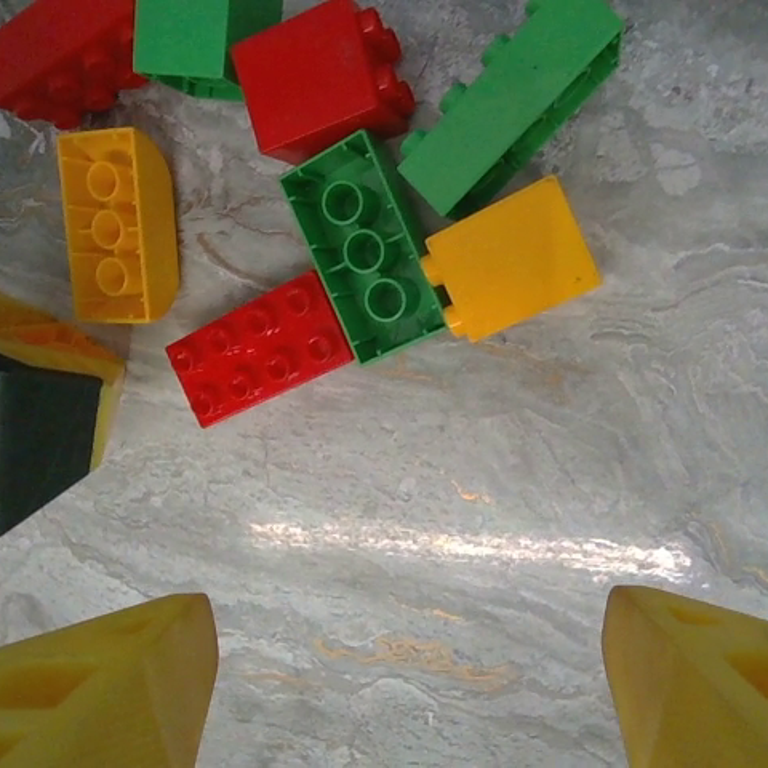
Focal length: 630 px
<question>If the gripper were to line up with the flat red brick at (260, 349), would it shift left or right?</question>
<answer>left</answer>
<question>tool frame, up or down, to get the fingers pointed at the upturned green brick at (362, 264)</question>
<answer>up</answer>
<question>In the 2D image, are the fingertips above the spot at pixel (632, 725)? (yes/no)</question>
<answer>yes</answer>
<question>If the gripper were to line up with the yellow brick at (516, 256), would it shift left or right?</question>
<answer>right</answer>
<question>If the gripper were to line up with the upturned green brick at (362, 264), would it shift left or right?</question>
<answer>left</answer>
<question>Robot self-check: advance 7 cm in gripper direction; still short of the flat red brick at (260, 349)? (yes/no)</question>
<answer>yes</answer>
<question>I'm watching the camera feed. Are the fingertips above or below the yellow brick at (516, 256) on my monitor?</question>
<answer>below</answer>
